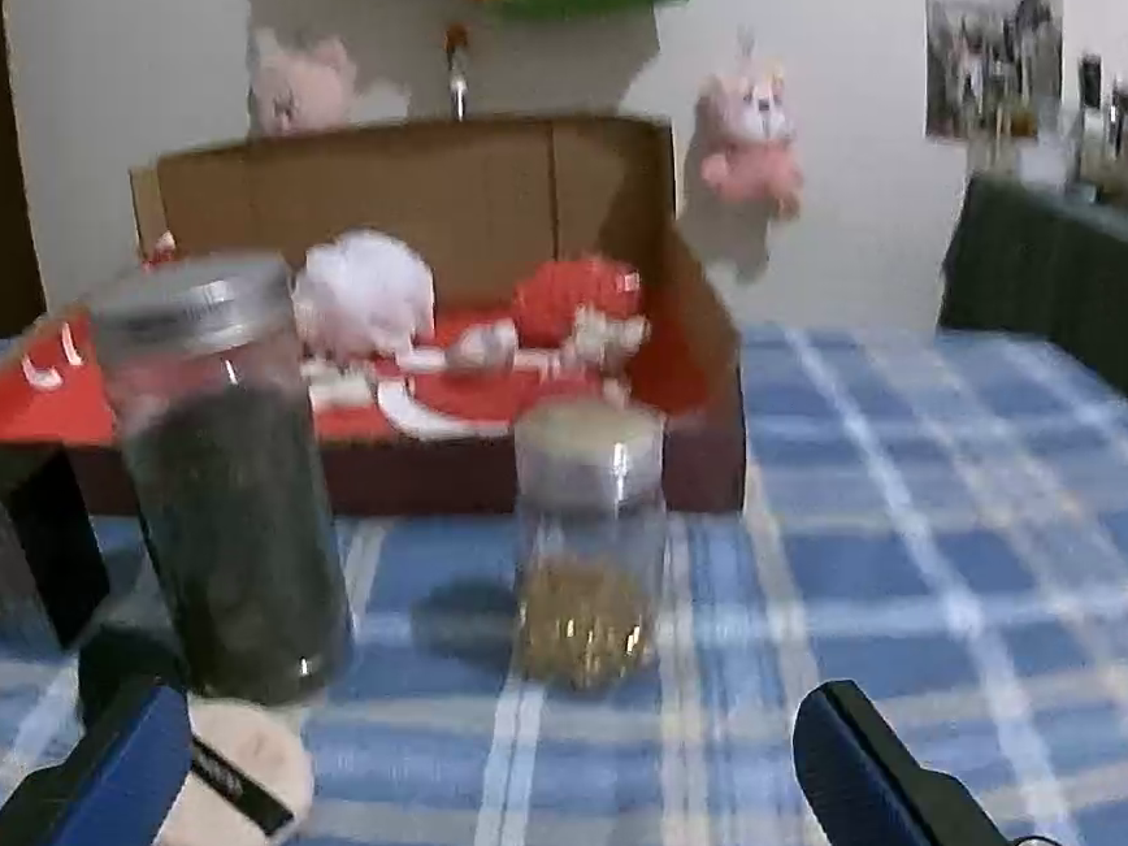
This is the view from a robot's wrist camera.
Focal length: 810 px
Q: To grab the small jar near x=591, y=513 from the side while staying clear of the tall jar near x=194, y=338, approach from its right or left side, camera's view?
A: right
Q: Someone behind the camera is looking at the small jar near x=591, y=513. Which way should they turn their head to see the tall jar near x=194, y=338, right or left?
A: left
